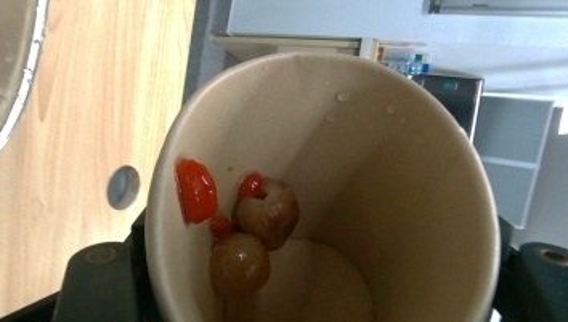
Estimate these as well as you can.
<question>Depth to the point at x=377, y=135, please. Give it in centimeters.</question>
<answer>approx. 11.2 cm</answer>
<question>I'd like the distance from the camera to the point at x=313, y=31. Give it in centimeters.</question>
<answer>approx. 145.1 cm</answer>
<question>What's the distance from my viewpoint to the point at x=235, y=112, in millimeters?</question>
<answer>approx. 98 mm</answer>
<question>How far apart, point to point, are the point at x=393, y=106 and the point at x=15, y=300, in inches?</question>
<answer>approx. 13.1 in</answer>
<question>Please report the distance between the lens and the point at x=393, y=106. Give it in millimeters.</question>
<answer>approx. 100 mm</answer>
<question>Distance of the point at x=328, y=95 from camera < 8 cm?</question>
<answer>no</answer>
